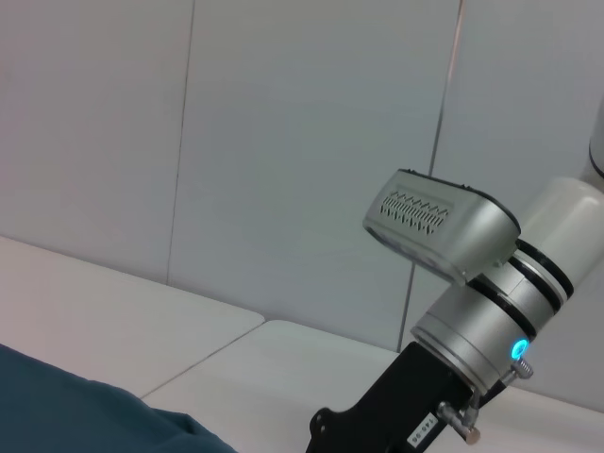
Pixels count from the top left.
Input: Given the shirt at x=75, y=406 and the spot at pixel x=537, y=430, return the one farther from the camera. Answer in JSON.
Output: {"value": "spot at pixel x=537, y=430"}
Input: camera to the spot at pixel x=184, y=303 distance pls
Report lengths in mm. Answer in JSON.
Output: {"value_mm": 855}
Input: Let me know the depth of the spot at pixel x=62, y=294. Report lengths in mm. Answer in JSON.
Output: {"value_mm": 811}
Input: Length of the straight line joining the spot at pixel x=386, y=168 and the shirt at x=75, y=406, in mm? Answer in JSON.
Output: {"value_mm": 472}
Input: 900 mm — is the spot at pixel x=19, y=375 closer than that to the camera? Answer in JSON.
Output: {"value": true}
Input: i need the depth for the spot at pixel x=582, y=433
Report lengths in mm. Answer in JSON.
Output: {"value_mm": 639}
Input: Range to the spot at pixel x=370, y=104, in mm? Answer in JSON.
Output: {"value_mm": 769}
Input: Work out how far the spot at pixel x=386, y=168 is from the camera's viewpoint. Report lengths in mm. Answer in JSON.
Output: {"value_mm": 772}
